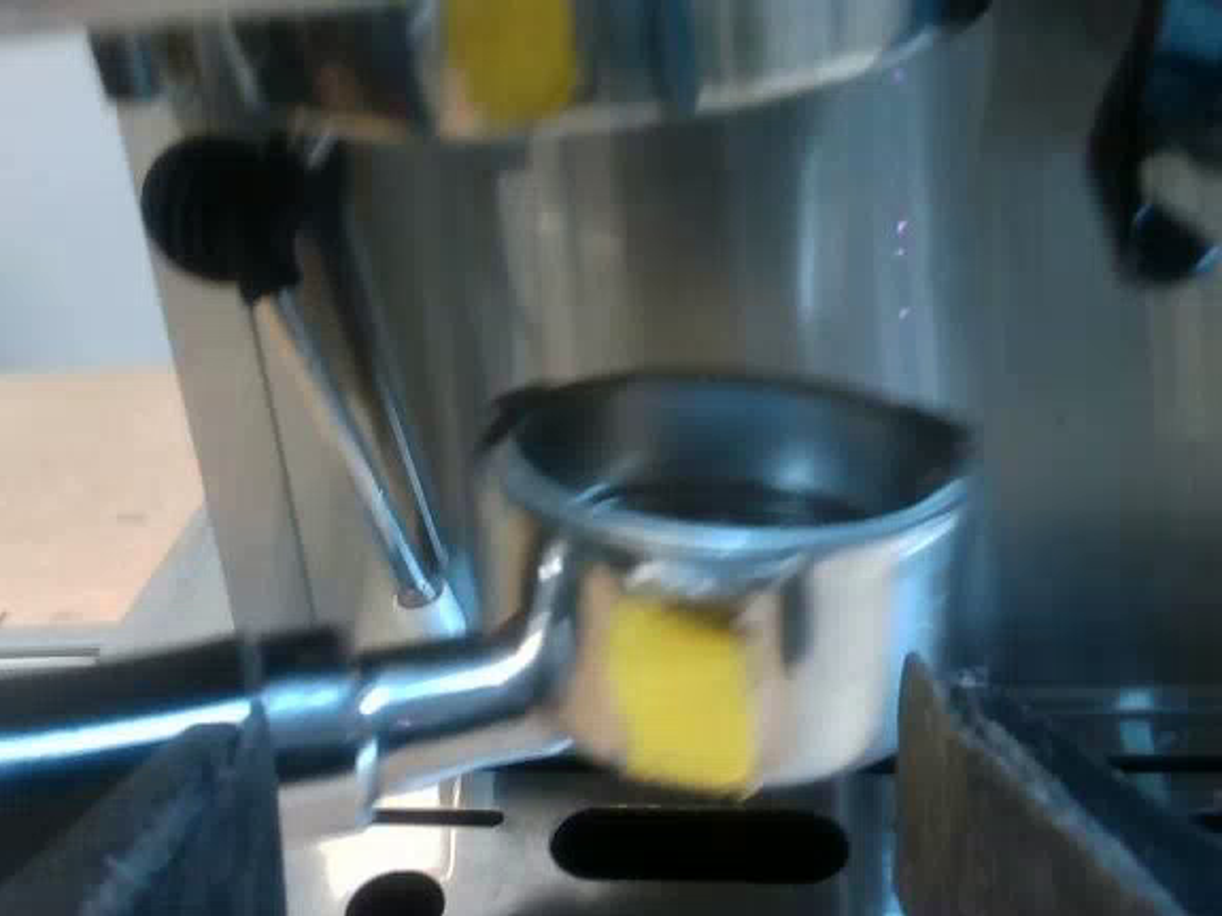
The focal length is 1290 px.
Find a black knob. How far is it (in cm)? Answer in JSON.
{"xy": [228, 209], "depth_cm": 22.6}
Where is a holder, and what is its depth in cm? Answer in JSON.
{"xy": [757, 577], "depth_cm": 14.2}
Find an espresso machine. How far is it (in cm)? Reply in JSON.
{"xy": [885, 258], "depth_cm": 23.6}
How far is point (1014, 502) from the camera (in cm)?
25.3
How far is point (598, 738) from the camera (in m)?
0.16
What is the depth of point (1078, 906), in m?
0.08
